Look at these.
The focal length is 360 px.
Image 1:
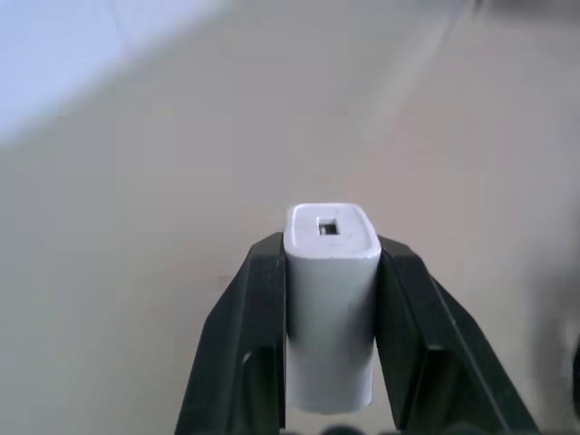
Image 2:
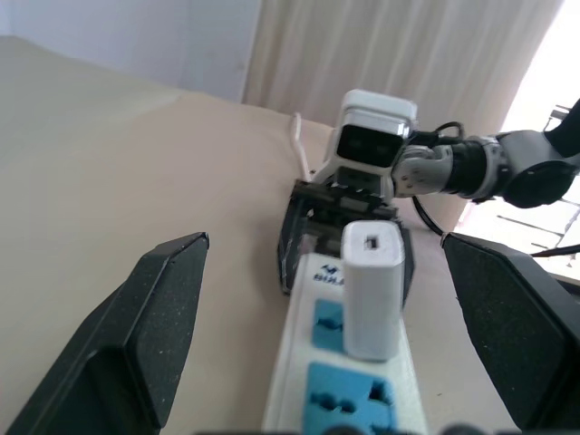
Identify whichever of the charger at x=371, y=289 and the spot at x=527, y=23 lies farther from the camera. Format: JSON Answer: {"estimate": "spot at x=527, y=23"}
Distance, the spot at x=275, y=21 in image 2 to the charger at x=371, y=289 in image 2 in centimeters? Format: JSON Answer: {"estimate_cm": 133.3}
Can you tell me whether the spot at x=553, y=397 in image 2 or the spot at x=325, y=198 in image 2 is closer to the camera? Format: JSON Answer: {"estimate": "spot at x=553, y=397 in image 2"}
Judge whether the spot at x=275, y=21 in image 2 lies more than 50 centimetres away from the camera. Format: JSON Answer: {"estimate": true}
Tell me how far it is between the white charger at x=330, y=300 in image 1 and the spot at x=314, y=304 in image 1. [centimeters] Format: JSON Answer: {"estimate_cm": 0.3}
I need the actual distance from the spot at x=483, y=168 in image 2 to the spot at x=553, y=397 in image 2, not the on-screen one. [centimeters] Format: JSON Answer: {"estimate_cm": 30.6}
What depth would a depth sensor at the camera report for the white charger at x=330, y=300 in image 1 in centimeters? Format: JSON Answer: {"estimate_cm": 7.8}
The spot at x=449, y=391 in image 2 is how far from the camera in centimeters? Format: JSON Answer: {"estimate_cm": 19.0}
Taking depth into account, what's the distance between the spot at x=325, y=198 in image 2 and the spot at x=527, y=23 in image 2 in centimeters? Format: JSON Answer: {"estimate_cm": 137.8}
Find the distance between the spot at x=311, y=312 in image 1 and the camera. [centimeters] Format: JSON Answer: {"estimate_cm": 7.9}
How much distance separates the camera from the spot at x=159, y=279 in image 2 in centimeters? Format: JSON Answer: {"estimate_cm": 7.2}
